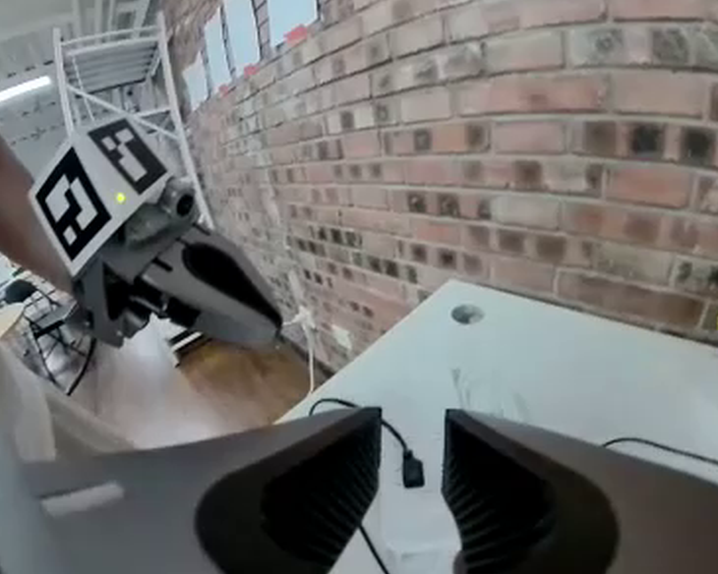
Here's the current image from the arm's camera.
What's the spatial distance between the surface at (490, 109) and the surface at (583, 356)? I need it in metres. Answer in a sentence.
In the real scene, the surface at (490, 109) and the surface at (583, 356) are separated by 0.399 metres, point to point.
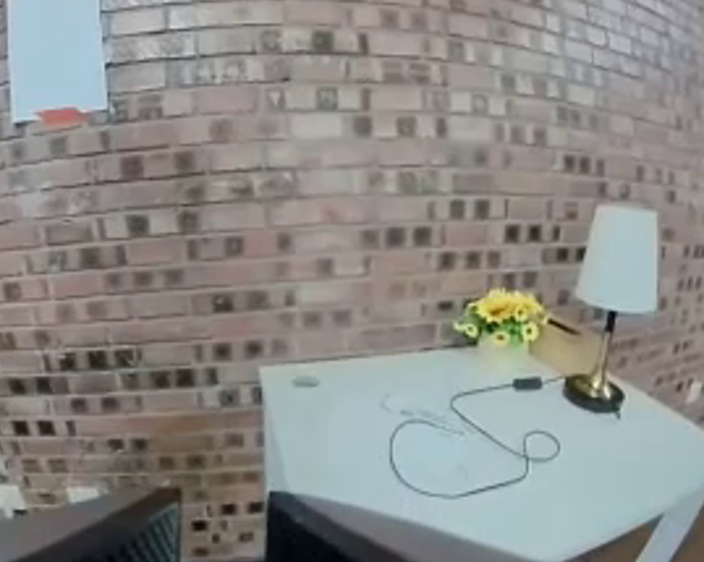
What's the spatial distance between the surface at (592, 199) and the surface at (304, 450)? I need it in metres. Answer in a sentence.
In the real scene, the surface at (592, 199) and the surface at (304, 450) are separated by 1.043 metres, point to point.
